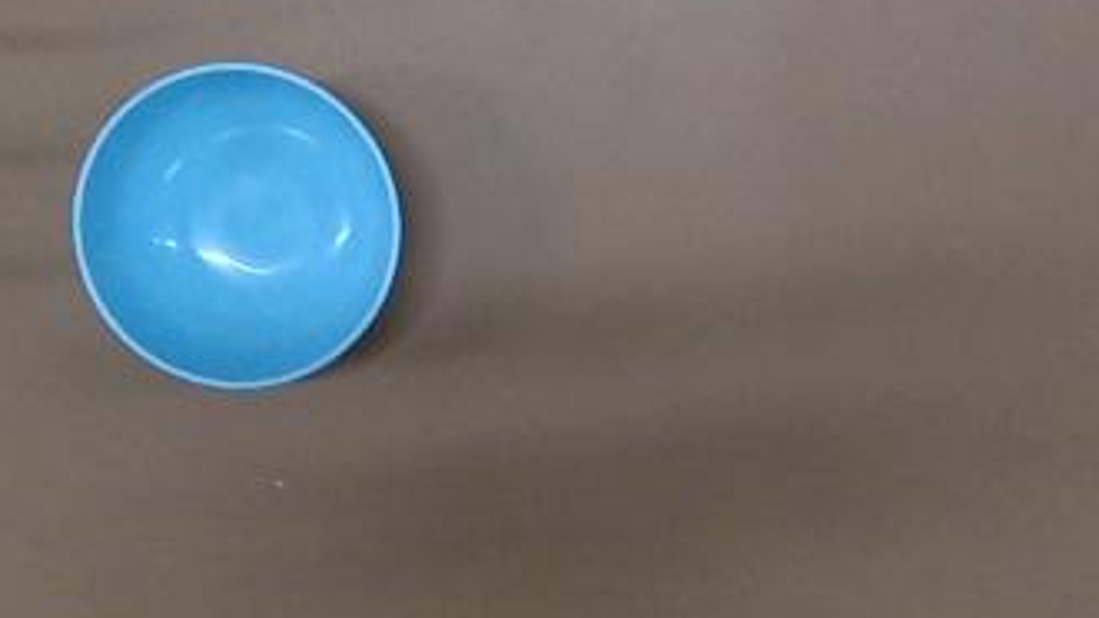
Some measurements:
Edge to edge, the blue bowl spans 13 centimeters.
